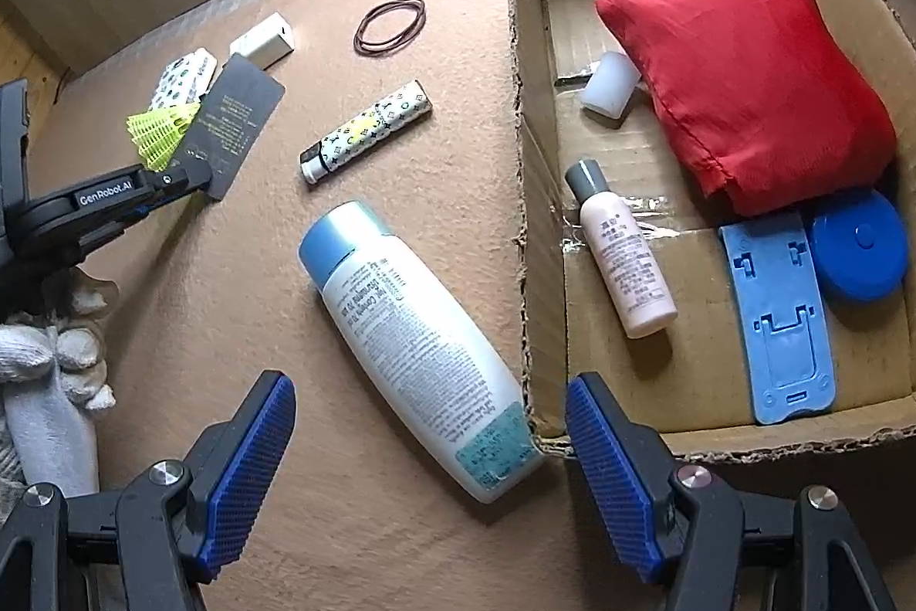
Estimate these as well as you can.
Q1. Along the viewing direction, how far away is the white lotion bottle at (417,334)? Roughly is fine. Write numbers in words.
A1. Seven inches

Q2. how wide is the white lotion bottle at (417,334), more than 3 inches? Return a boolean.
A2. False

Q3. Work out how far the blue stand at (779,313) is from the small bottle at (620,251). Roughly is fine. Write numbers in words.
A3. Three inches

Q4. Along the viewing direction, how far away is the red pouch? Roughly is fine. Write numbers in words.
A4. Six inches

Q5. the card or the cardboard box nearer to camera
A5. The cardboard box

